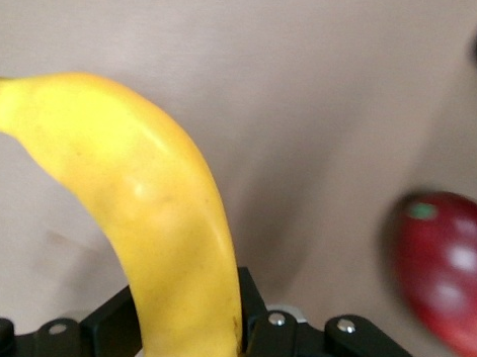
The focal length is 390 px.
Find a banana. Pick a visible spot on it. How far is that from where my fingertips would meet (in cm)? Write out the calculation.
Where the fingertips would meet: pixel (194, 288), depth ≈ 16.4 cm
Banana: pixel (108, 145), depth ≈ 11.7 cm
Forward = object depth − fingertip depth = 11.7 − 16.4 = -4.7 cm
Right of the fingertips ≈ -2.2 cm
Down from the fingertips ≈ -6.1 cm
Distance = √(forward² + right² + down²) = √((-4.7)² + (-2.2)² + (-6.1)²) = 8.0 cm
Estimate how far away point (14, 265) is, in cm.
20.0
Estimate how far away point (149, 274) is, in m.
0.12
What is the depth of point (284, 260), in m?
0.22
